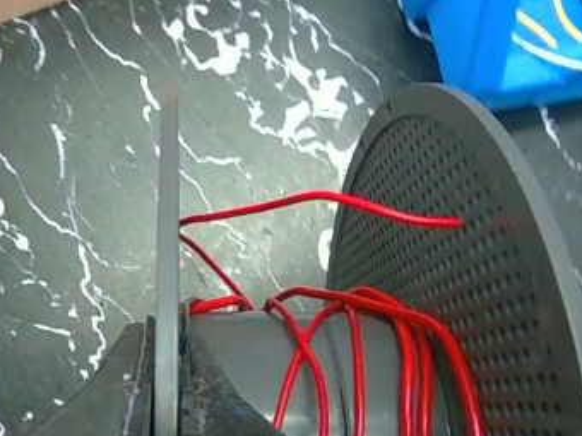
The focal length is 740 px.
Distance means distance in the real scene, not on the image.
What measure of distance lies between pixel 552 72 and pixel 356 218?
14.6 cm

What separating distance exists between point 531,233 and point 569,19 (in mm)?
292

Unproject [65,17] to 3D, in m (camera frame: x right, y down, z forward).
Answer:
(-0.114, -0.101, 0.366)

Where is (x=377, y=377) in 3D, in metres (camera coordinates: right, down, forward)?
(0.019, 0.037, 0.173)

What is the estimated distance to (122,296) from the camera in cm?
34.2

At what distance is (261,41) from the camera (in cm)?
37.6

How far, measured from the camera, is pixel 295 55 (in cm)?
37.7

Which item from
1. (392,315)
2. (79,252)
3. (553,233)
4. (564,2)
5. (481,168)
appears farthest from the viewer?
(564,2)

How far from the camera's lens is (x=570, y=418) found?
0.120m

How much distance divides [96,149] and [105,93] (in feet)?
0.096

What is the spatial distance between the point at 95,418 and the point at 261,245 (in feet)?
0.871

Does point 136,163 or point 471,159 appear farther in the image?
point 136,163

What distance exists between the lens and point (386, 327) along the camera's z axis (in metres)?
0.181

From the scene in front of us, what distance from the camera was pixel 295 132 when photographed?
369mm

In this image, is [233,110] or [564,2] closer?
[233,110]

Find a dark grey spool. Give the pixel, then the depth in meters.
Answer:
[468, 245], 0.159 meters

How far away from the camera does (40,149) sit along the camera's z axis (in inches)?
13.82

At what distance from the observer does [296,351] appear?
6.82 inches
